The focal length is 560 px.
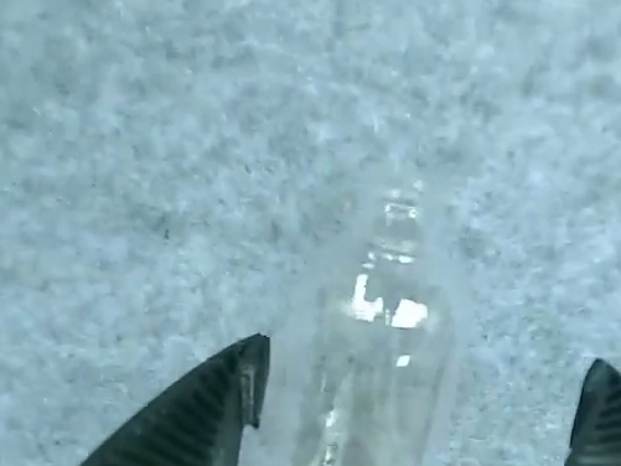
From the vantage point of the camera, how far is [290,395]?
6.49 inches

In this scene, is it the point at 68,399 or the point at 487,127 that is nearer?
the point at 487,127

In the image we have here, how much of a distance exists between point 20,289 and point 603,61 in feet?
0.517

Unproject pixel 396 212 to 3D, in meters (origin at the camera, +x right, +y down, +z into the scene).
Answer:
(0.022, -0.005, 0.141)

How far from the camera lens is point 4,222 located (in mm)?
148

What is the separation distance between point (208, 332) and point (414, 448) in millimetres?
73

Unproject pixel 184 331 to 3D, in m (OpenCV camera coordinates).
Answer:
(-0.036, 0.028, 0.158)

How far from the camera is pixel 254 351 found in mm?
113

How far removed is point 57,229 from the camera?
14.8cm

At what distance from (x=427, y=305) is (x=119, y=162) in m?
0.088

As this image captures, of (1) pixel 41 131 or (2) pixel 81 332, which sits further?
(2) pixel 81 332

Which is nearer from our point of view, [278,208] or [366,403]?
[278,208]

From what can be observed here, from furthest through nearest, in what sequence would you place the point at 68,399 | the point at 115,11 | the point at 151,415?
the point at 68,399 > the point at 115,11 > the point at 151,415

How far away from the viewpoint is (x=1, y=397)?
0.171 meters

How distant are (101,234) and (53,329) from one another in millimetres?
35

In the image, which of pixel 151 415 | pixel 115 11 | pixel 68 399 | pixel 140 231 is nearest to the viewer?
pixel 151 415

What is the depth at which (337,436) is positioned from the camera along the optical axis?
6.69 inches

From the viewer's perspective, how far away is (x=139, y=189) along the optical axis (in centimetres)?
14.2

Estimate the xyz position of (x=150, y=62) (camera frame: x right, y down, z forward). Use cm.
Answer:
(-3.7, -3.9, 13.0)

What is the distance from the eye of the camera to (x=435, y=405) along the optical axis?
16.3 centimetres

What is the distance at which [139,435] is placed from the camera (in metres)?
0.090

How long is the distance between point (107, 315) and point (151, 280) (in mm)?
18
